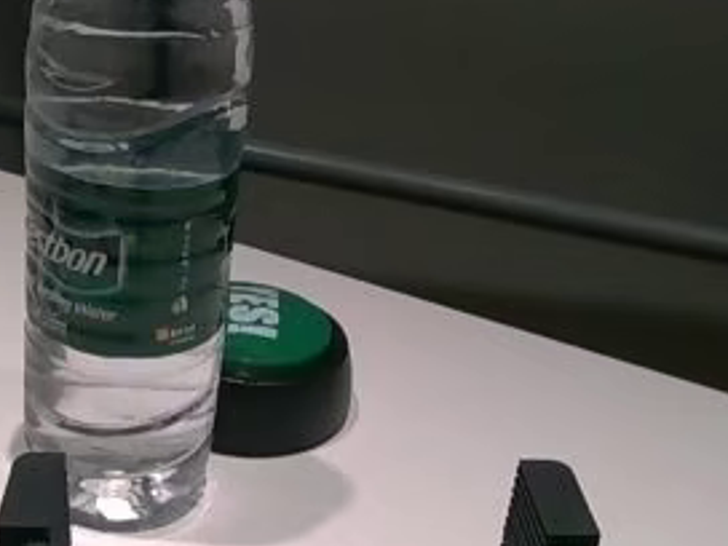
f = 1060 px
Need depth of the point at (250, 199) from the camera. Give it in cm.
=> 102.1 centimetres
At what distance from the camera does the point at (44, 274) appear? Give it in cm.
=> 29.5 centimetres
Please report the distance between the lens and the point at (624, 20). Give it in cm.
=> 88.4 centimetres
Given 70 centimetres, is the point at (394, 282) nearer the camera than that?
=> no
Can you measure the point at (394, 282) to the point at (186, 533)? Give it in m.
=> 0.697 metres
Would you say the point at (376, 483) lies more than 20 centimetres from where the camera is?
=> yes
